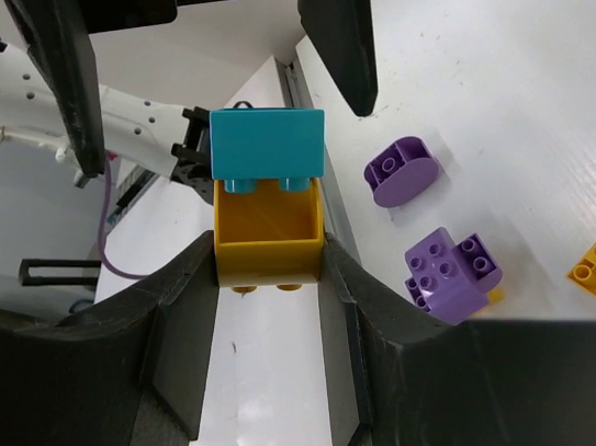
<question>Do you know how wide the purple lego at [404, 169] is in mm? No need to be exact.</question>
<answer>60mm</answer>
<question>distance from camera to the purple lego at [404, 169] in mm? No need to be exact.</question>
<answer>362mm</answer>
